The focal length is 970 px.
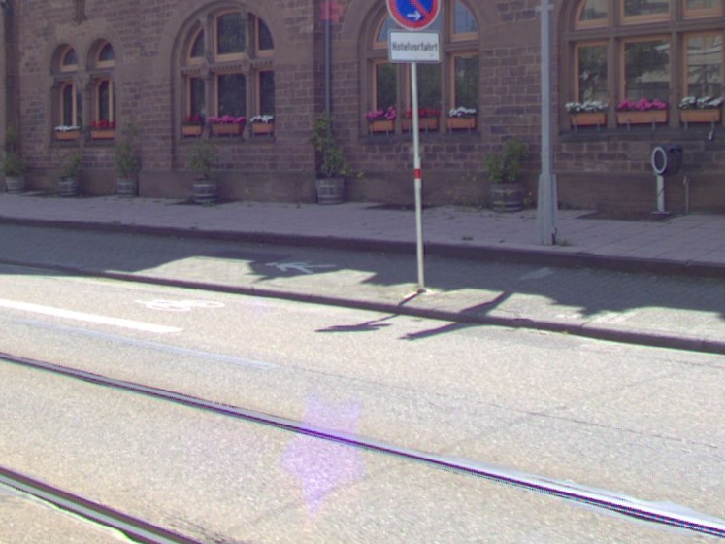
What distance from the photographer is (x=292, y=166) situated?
18.3 metres

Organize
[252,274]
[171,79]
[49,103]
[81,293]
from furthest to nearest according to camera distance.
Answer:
[49,103], [171,79], [252,274], [81,293]

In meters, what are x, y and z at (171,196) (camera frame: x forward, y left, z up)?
(20.44, 4.09, 1.55)

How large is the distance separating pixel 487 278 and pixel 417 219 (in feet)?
15.0

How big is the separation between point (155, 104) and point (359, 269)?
10.5 meters

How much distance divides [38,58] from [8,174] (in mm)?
2954

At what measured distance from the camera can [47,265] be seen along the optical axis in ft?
42.6

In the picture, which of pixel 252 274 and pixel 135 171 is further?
pixel 135 171

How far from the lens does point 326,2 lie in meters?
17.9

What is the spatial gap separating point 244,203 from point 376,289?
29.8 ft

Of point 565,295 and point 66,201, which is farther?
point 66,201

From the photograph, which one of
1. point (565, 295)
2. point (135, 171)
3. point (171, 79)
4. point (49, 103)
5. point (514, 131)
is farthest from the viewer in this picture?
point (49, 103)

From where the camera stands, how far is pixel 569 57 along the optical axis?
15.4 m

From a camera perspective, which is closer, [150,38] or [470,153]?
[470,153]

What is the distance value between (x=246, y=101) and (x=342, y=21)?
2.68m

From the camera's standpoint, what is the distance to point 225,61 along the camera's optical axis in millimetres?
19545

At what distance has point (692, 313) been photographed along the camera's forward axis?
28.9 feet

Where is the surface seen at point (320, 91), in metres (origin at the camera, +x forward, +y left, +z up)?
(17.99, 0.80, 3.30)

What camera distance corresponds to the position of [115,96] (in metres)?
21.9

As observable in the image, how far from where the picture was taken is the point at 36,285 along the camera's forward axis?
1123 cm

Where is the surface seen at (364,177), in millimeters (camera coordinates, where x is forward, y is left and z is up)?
(17760, -26, 1683)

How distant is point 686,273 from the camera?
34.2 feet

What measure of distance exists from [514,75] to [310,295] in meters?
7.24
